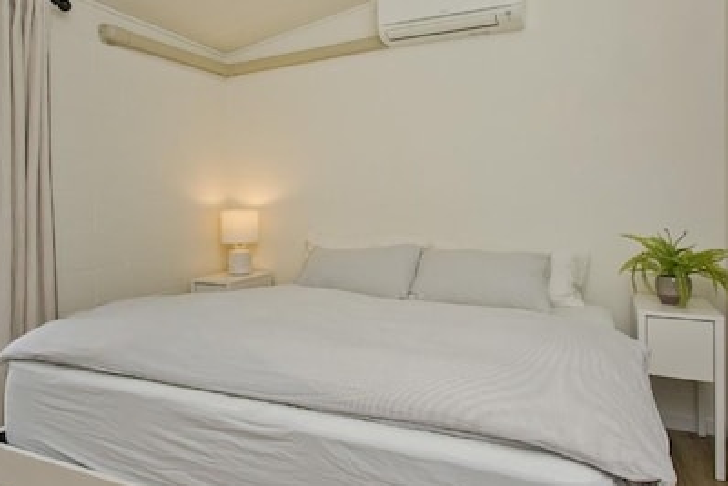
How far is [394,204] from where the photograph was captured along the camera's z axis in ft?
11.2

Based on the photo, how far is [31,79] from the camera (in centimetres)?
235

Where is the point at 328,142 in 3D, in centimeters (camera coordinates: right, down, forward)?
(-24, -65, 358)

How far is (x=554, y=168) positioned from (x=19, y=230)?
2.64 m

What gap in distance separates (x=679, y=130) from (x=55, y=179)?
119 inches

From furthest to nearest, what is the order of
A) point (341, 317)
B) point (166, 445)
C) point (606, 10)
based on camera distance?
point (606, 10) > point (341, 317) > point (166, 445)

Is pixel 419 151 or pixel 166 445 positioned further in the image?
pixel 419 151

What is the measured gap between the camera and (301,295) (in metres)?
2.69

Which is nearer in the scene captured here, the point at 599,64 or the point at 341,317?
the point at 341,317

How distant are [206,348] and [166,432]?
0.26 metres

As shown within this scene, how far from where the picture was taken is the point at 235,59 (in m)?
3.83

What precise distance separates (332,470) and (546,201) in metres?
2.14

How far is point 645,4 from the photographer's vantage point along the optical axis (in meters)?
2.87

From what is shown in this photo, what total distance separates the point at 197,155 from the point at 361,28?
1.34 m

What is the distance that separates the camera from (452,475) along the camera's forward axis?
51.0 inches

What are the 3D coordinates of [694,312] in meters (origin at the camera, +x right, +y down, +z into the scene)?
(1.35, 0.28, 2.51)

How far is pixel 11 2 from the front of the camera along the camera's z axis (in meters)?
2.27

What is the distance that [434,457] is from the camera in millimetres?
1309

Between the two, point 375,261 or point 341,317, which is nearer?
point 341,317

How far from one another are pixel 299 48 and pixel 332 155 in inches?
30.1

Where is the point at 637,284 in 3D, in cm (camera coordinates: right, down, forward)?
(135, 20, 299)

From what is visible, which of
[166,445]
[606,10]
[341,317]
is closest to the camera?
[166,445]

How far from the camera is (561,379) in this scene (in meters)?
1.53
